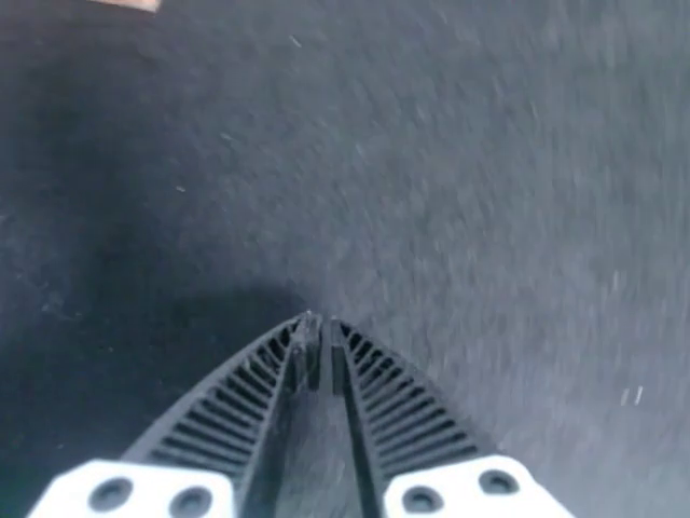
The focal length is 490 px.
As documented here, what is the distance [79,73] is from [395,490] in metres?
0.16

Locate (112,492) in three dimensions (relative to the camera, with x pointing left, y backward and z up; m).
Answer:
(0.034, -0.075, -0.037)

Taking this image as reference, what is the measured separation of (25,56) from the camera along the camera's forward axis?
0.17 m

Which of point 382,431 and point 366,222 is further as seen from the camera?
point 366,222

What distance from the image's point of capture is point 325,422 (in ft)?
0.44

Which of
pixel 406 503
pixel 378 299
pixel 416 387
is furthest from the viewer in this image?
pixel 378 299

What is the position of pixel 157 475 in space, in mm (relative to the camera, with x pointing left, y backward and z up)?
(28, -75, -34)

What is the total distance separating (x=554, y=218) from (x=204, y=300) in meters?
0.11

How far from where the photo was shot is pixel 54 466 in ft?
0.46

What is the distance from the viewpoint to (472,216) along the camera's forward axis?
155mm

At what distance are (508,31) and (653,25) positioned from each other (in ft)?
0.17

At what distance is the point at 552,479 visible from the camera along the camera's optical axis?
0.458 ft

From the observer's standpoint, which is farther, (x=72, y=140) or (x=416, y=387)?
(x=72, y=140)

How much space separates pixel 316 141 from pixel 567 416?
0.11m

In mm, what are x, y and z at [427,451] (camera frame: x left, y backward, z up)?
(-16, -87, -35)

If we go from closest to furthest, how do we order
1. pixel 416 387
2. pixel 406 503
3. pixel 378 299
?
pixel 406 503, pixel 416 387, pixel 378 299

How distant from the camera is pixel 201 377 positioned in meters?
0.15

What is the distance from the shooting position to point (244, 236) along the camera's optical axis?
0.507 feet

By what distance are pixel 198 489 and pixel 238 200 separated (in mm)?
99

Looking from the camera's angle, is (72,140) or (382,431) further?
(72,140)

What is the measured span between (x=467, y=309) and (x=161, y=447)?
0.316ft

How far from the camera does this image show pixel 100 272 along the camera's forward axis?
153 millimetres

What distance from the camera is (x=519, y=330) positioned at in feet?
0.48
